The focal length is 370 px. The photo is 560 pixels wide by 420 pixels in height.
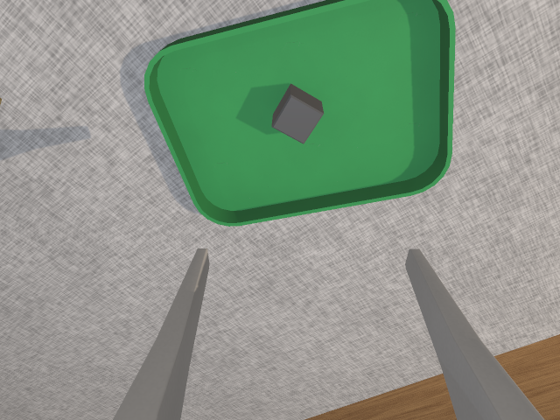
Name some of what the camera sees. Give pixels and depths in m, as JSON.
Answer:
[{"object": "block", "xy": [297, 114], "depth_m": 0.234}, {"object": "tray", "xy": [336, 62], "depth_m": 0.239}]

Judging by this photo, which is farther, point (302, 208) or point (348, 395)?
point (348, 395)

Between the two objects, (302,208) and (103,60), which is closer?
(103,60)

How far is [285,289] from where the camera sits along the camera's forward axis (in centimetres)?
36.5

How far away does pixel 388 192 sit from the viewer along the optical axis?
0.281m

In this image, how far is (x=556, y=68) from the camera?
0.790 ft

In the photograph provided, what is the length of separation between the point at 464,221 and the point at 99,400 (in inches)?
19.60

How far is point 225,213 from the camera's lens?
304 mm

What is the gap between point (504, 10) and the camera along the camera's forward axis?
223 mm

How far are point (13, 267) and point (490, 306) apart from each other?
1.526 ft

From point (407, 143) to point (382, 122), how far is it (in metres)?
0.025

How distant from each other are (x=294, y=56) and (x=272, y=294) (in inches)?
8.85

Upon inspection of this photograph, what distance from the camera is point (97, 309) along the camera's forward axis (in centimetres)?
39.0

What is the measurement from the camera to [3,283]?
1.218ft

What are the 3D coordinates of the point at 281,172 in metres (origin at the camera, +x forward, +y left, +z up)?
(0.287, -0.001, 0.028)

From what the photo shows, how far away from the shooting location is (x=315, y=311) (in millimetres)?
383

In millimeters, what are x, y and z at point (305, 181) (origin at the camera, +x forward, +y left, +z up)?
(291, -20, 22)
